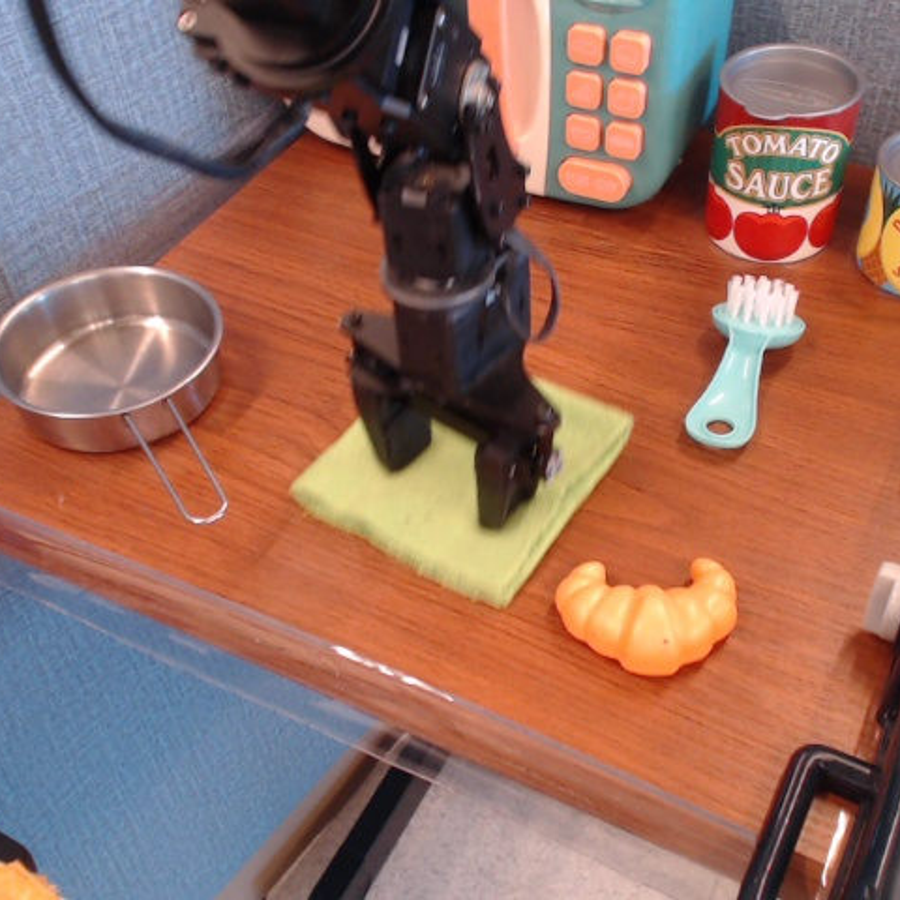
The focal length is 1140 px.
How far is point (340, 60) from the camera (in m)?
0.262
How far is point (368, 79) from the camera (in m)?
0.285
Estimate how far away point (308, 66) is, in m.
0.264
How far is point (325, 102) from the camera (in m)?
0.307
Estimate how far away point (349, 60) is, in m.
0.263
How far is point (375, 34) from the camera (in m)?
0.260
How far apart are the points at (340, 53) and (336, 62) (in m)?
0.002
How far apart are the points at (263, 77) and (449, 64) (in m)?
0.050
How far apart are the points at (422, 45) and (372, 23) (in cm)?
4.6
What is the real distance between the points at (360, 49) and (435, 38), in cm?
4.8
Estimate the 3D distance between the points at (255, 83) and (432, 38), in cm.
4.8
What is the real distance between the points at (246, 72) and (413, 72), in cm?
4.3
